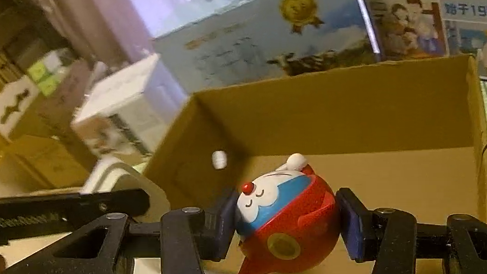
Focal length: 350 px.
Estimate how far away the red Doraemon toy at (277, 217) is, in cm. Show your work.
Real size ≈ 3.5 cm
Opposite edges: (236, 217), (338, 217)
Size in pixels = 338 - 236 = 102 px
Distance = focal length * real size / size in pixels = 350 * 3.5 / 102 = 12.0 cm
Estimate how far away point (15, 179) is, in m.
1.30
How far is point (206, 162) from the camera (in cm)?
43.6
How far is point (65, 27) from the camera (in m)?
1.59
